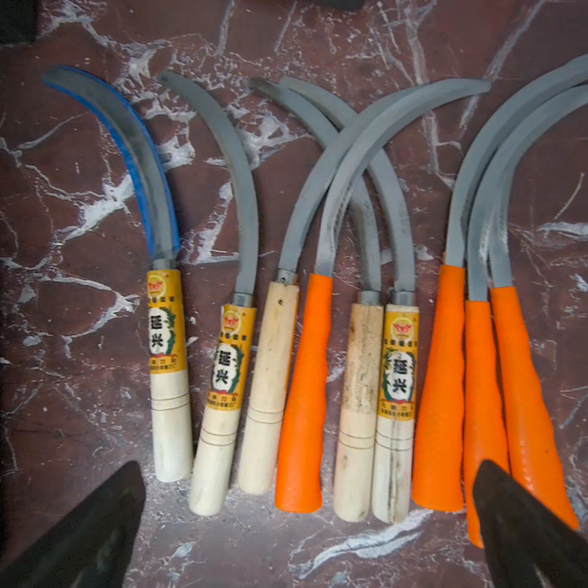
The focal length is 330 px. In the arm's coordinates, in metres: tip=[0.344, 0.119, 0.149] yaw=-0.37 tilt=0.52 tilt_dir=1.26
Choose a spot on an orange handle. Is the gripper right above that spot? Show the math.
Orange handle: pixel (306, 409)
Where the gripper would land: (316, 384)
Offset right in the picture: about -0.007 m
Offset up in the picture: about -0.016 m
Picture right, in the arm's axes = (cos(yaw), sin(yaw)) = (cos(-0.37), sin(-0.37)) = (0.932, -0.362)
Picture up, in the arm's axes = (-sin(yaw), cos(yaw)) = (0.362, 0.932)
Move = offset right * picture right + offset up * picture up = -0.007 * (0.932, -0.362) + (-0.016) * (0.362, 0.932) = (-0.012, -0.012) m
Target = tip + move = (0.344, 0.119) + (-0.012, -0.012) = (0.332, 0.107) m
Length of the move = sqrt((-0.012)^2 + (-0.012)^2) = 0.017 m
Lined up (within 0.02 m)? 0.017 < 0.02, so yes
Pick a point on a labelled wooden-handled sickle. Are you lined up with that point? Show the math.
Labelled wooden-handled sickle: pixel (237, 315)
Where the gripper would land: (316, 384)
Offset right in the picture: about -0.051 m
Offset up in the picture: about 0.041 m
Picture right, in the arm's axes = (cos(yaw), sin(yaw)) = (cos(-0.37), sin(-0.37)) = (0.932, -0.362)
Picture up, in the arm's axes = (-sin(yaw), cos(yaw)) = (0.362, 0.932)
Move = offset right * picture right + offset up * picture up = -0.051 * (0.932, -0.362) + 0.041 * (0.362, 0.932) = (-0.033, 0.057) m
Target = tip + move = (0.344, 0.119) + (-0.033, 0.057) = (0.311, 0.176) m
Length of the move = sqrt((-0.033)^2 + 0.057^2) = 0.066 m
Lined up (within 0.02 m)? 0.066 >= 0.02, so no
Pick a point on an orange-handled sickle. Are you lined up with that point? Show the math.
Orange-handled sickle: pixel (486, 435)
Where the gripper would land: (316, 384)
Offset right in the picture: about 0.107 m
Offset up in the picture: about -0.028 m
Picture right, in the arm's axes = (cos(yaw), sin(yaw)) = (cos(-0.37), sin(-0.37)) = (0.932, -0.362)
Picture up, in the arm's axes = (-sin(yaw), cos(yaw)) = (0.362, 0.932)
Move = offset right * picture right + offset up * picture up = 0.107 * (0.932, -0.362) + (-0.028) * (0.362, 0.932) = (0.090, -0.065) m
Target = tip + move = (0.344, 0.119) + (0.090, -0.065) = (0.434, 0.054) m
Length of the move = sqrt(0.090^2 + (-0.065)^2) = 0.111 m
Lined up (within 0.02 m)? 0.111 >= 0.02, so no
